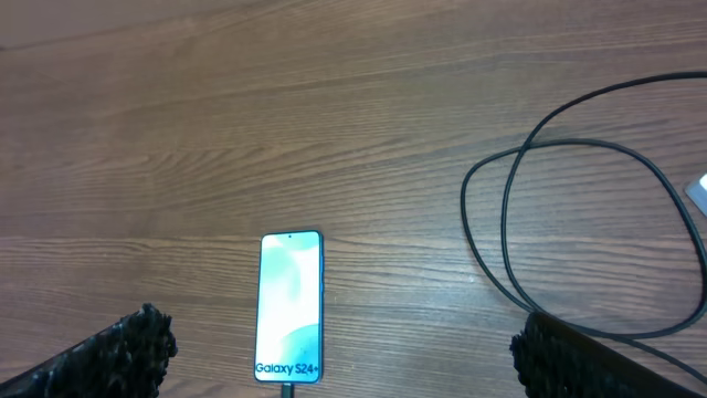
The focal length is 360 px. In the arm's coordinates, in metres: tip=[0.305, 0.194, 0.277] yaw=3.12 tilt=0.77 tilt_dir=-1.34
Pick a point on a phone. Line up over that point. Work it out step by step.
Phone: pixel (291, 282)
Where the gripper would land: (418, 316)
Error right in the image ≈ -0.137 m
Error up in the image ≈ 0.036 m
Image right, in the arm's axes = (cos(yaw), sin(yaw)) = (cos(3.12), sin(3.12)) = (-1.000, 0.022)
Image up, in the arm's axes = (-sin(yaw), cos(yaw)) = (-0.022, -1.000)
Move = error right * image right + error up * image up = -0.137 * (-1.000, 0.022) + 0.036 * (-0.022, -1.000) = (0.136, -0.039) m
Target = tip + move = (0.305, 0.194) + (0.136, -0.039) = (0.441, 0.155) m
Distance to move = sqrt(0.136^2 + (-0.039)^2) = 0.141 m
Lined up already (within 0.02 m)? 0.141 >= 0.02, so no
